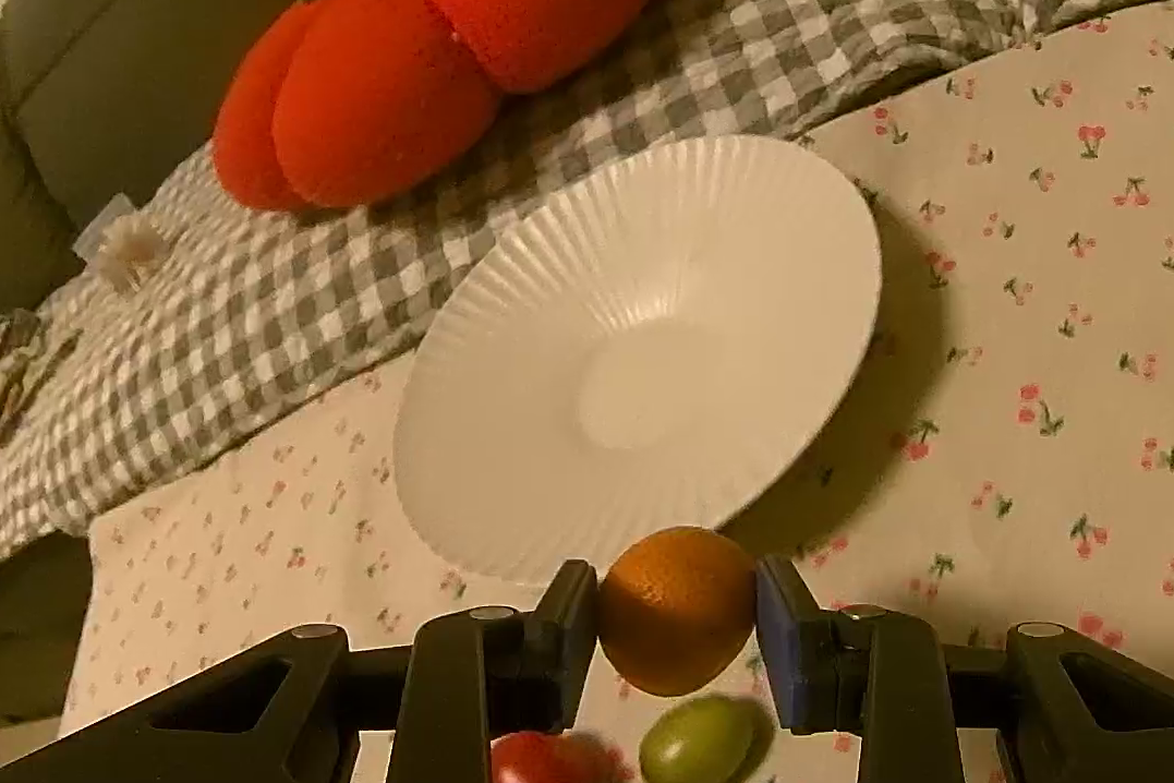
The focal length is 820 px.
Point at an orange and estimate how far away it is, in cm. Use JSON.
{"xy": [676, 609], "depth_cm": 13.2}
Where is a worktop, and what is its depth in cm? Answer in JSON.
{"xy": [1168, 337], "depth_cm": 23.5}
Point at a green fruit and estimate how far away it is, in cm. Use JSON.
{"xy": [698, 742], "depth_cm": 21.4}
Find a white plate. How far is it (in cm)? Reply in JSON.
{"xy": [568, 284], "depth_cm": 37.3}
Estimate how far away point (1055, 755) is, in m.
0.065
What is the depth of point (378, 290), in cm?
43.2
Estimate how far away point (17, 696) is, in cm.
89.3
